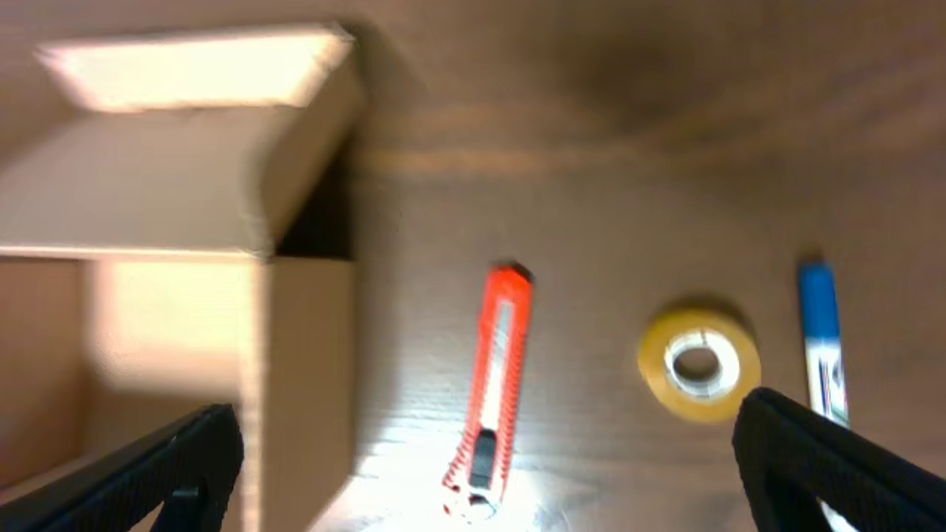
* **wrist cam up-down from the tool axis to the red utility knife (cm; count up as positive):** -15.4
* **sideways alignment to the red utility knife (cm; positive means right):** 0.3
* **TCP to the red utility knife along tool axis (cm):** 12.4
